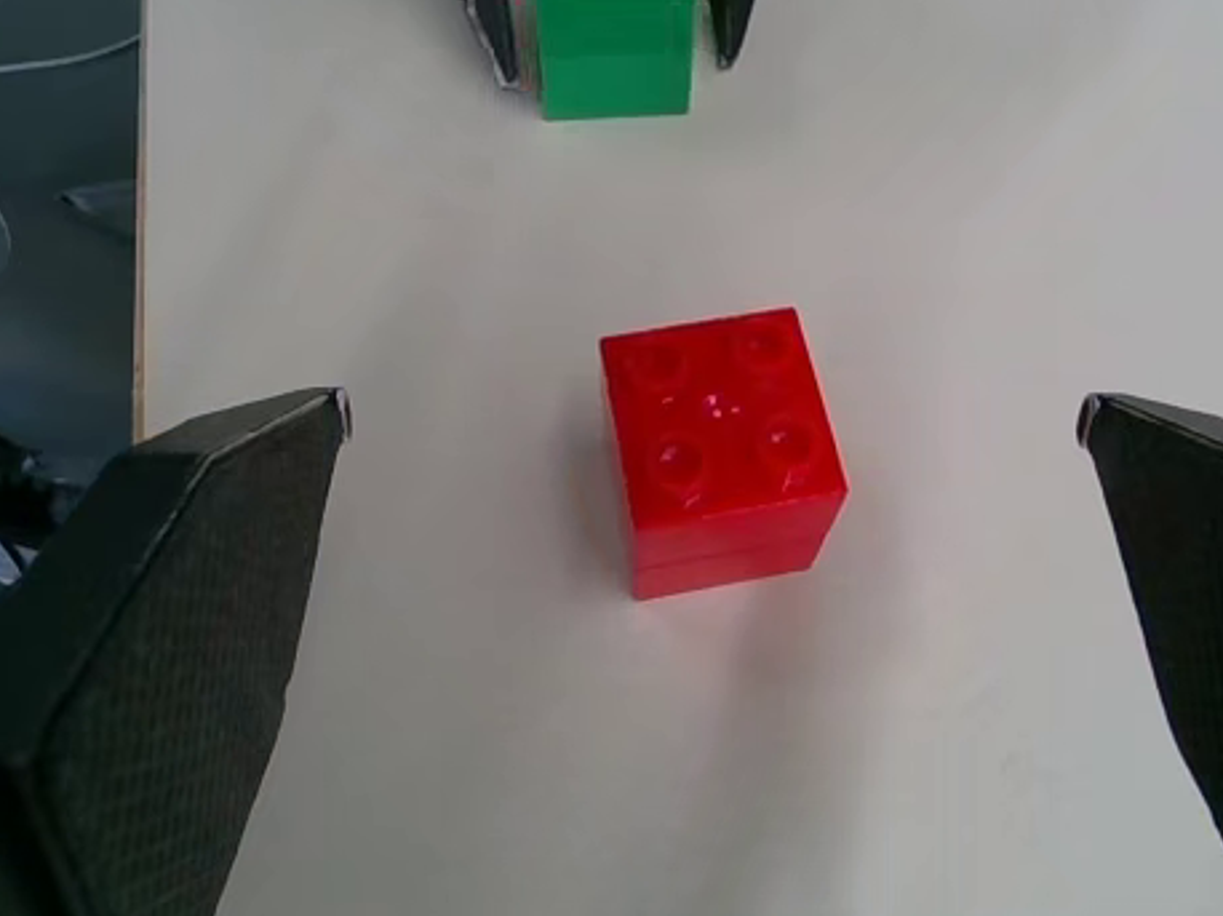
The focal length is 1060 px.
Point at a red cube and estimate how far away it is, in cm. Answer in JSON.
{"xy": [722, 428], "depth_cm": 14.4}
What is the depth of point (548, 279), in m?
0.20
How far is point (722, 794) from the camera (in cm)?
15.5
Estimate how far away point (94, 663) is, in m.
0.06
